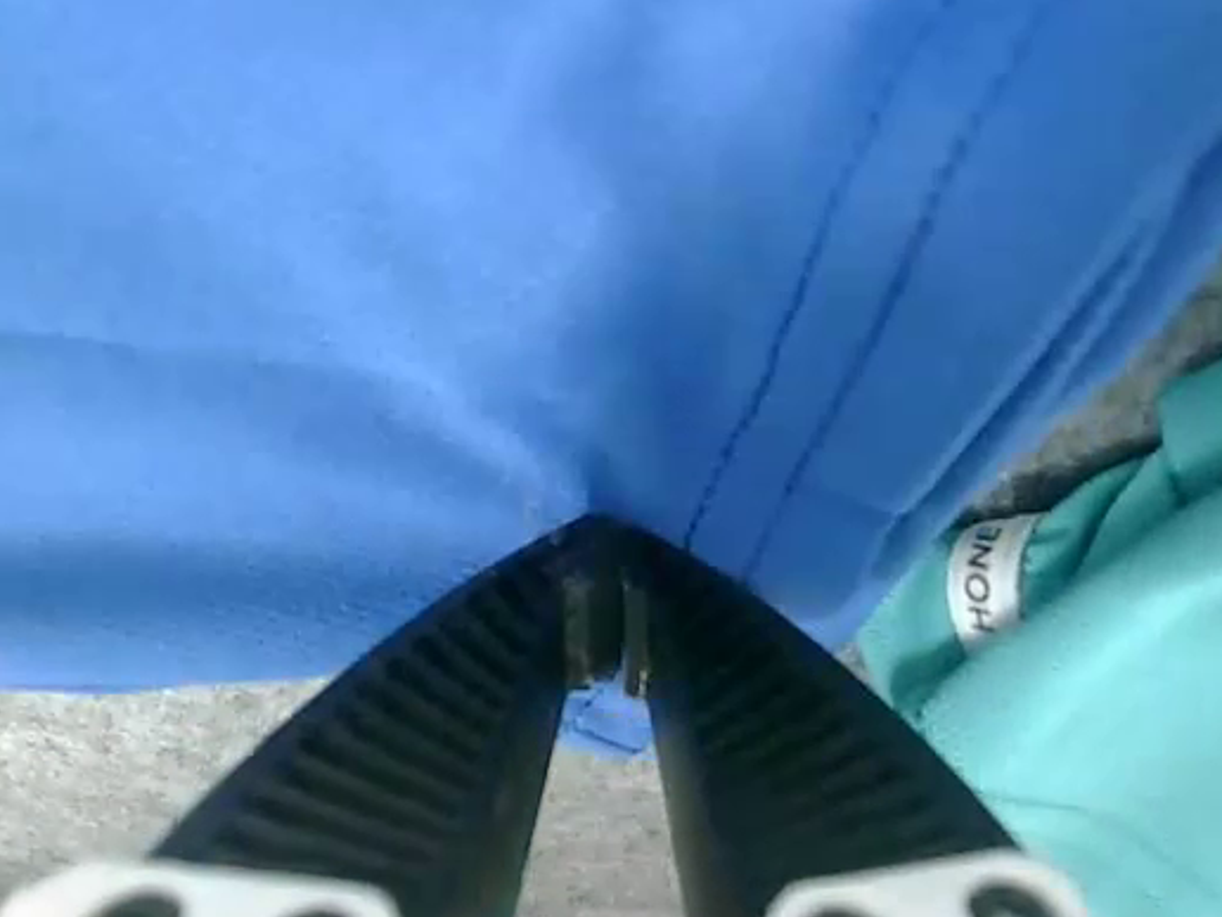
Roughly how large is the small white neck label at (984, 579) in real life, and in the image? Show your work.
Physical size ≈ 1.5 cm
Edges: (970, 642), (998, 520)
Size in the image = √((998 − 970)² + (642 − 520)²) = 125 px
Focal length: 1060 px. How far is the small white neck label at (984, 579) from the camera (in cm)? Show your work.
Distance = focal length × physical size / size in the image = 1060 × 1.5 / 125 = 12.7 cm
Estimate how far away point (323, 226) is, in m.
0.124
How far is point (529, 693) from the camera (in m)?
0.106
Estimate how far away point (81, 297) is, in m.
0.130
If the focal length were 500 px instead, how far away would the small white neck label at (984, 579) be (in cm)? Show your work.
Distance = focal length × physical size / size in the image = 500 × 1.5 / 125 = 6.0 cm
